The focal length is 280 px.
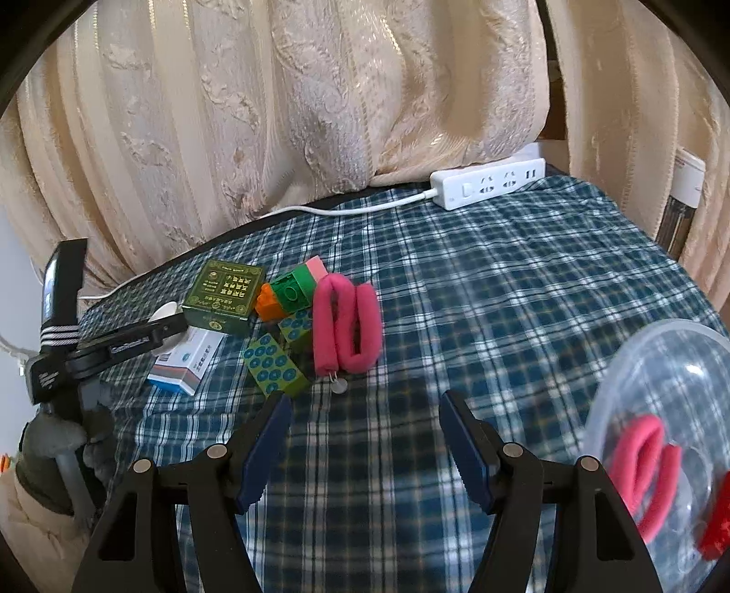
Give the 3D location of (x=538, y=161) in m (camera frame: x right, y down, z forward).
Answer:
(0.243, -0.226, 0.297)

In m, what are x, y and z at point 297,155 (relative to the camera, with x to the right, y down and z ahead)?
(-0.094, -0.222, 0.323)

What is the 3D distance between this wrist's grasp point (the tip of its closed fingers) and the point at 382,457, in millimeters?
45

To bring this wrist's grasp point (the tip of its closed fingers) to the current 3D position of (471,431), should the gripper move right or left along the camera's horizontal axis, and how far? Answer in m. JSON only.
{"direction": "right", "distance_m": 0.033}

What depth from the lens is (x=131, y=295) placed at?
42.6 cm

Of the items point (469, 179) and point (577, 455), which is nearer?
point (577, 455)

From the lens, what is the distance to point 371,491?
13.4cm

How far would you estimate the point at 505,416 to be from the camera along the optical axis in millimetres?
142

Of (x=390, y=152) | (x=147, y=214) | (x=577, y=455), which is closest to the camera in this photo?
(x=577, y=455)

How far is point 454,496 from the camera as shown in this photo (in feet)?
0.40

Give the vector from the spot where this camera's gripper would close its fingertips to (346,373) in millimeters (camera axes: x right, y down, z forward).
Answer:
(-16, 0, 64)

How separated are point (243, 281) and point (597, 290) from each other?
12.52 inches

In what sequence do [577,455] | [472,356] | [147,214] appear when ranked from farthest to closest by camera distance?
[147,214] → [472,356] → [577,455]

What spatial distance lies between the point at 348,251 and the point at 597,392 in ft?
0.88

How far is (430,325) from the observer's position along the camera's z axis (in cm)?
20.3

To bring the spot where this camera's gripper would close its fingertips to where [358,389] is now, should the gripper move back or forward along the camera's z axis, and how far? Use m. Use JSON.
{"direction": "forward", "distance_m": 0.052}

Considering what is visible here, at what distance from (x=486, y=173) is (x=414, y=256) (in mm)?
162

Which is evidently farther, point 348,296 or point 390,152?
point 390,152

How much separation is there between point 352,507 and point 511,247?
0.25 m

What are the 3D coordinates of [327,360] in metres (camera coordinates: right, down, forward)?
(-0.025, 0.026, 0.178)

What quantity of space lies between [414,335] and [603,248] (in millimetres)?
229

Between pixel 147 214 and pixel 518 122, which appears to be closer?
pixel 518 122

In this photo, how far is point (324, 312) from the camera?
0.657 ft

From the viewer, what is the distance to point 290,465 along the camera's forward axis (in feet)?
0.50

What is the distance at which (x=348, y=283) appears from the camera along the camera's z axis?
210 millimetres

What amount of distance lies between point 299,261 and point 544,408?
0.28 meters

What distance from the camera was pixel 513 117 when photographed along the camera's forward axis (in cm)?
22.1
